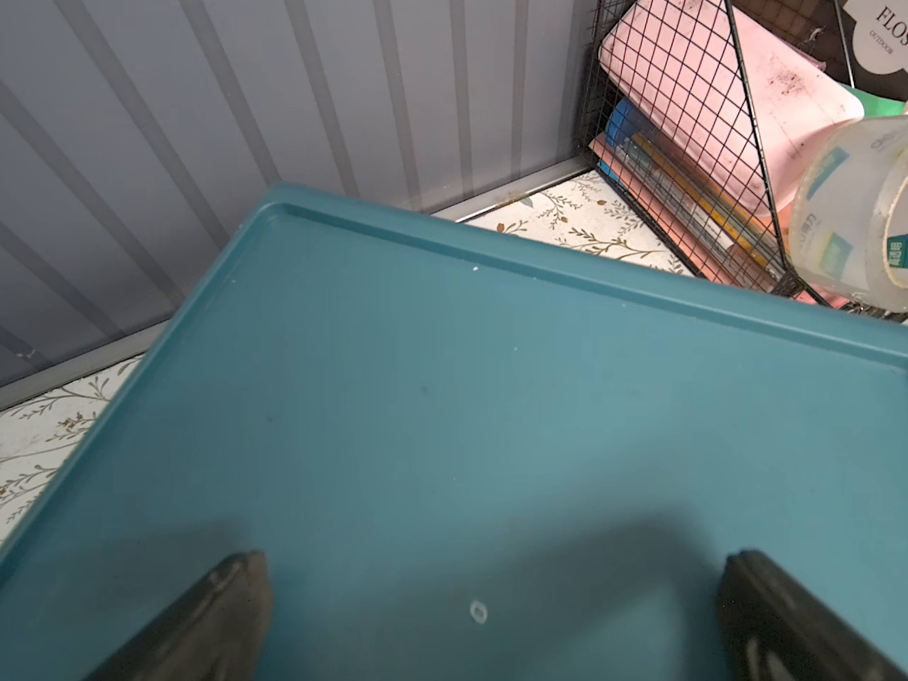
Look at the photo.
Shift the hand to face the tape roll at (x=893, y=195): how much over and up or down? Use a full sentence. The planar move that aligns the end effector with the tape roll at (x=893, y=195) is 8.8 inches right and 0.8 inches up.
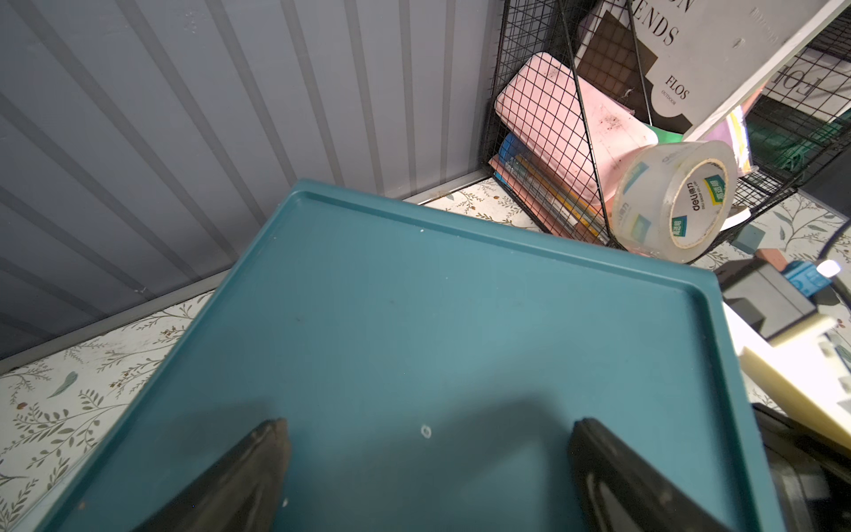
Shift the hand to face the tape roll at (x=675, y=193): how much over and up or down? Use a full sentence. The planar move that aligns the end effector with the tape roll at (x=675, y=193) is 8.9 inches right and 0.8 inches up.
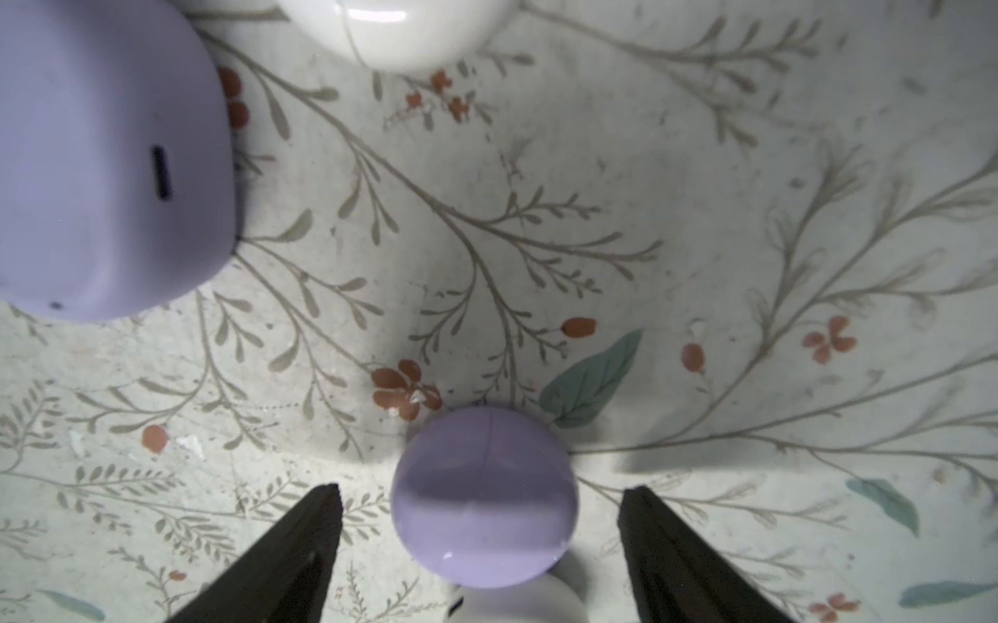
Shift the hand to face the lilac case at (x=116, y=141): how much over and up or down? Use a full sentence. The planar move that aligns the end effector with the lilac case at (x=116, y=141) is 2.2 inches left and 3.3 inches up.
